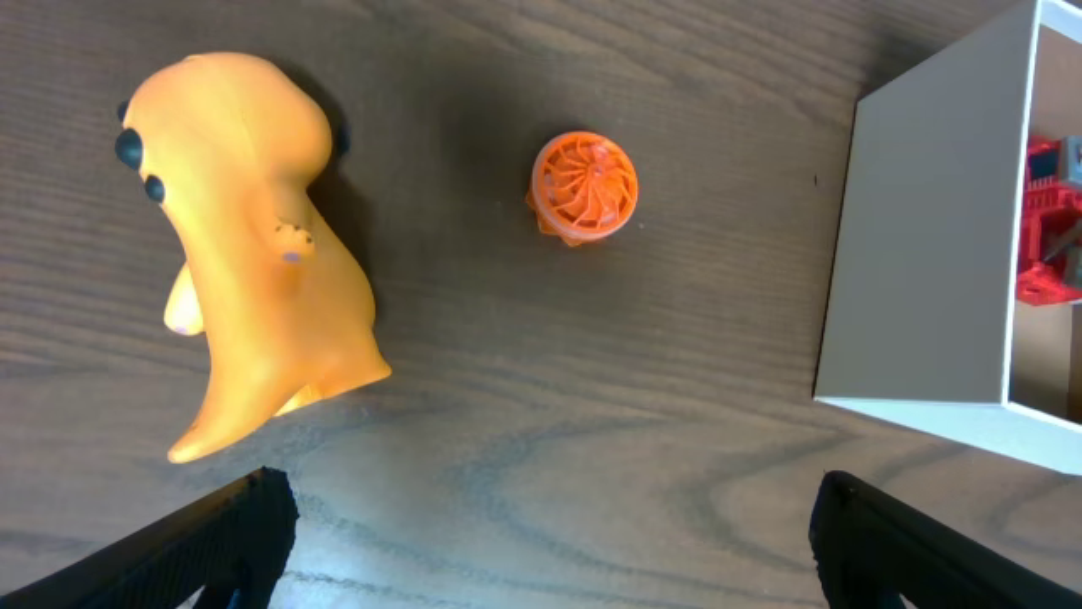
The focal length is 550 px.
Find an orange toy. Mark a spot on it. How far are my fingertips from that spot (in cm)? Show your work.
Where the fingertips would meet: at (540, 500), depth ≈ 9.5 cm
Orange toy: at (224, 141), depth ≈ 18.8 cm
Ahead = object depth - fingertip depth = 18.8 - 9.5 = 9.3 cm
Right of the fingertips ≈ -11.0 cm
Down from the fingertips ≈ -9.1 cm
Distance = √(ahead² + right² + down²) = √(9.3² + (-11.0)² + (-9.1)²) = 17.0 cm
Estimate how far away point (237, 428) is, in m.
0.18
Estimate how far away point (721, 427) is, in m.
0.28
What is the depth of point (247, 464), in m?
0.23
